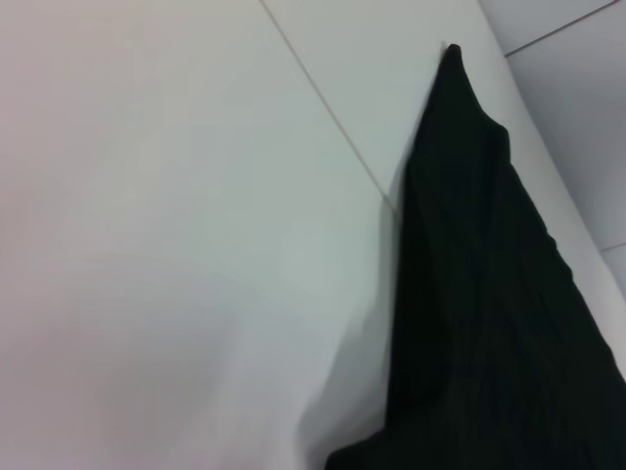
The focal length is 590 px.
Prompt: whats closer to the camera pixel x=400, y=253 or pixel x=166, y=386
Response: pixel x=166, y=386

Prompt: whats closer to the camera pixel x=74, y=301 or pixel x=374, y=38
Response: pixel x=74, y=301

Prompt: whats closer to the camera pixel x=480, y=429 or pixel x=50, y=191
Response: pixel x=50, y=191

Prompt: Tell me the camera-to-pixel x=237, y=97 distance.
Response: 10 in

